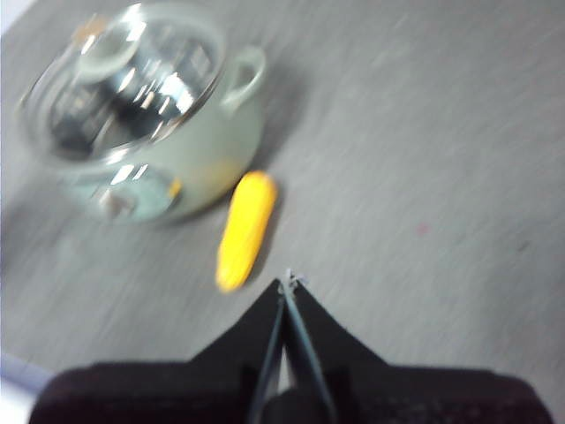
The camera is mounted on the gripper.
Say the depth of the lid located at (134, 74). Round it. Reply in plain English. The distance from the camera to the lid located at (134, 74) is 19 in.
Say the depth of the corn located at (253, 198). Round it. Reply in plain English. The distance from the camera to the corn located at (253, 198) is 17 in.
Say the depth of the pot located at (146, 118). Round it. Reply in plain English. The distance from the camera to the pot located at (146, 118) is 20 in.
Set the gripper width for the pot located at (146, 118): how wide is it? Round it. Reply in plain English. The estimated width of the pot located at (146, 118) is 9 in.
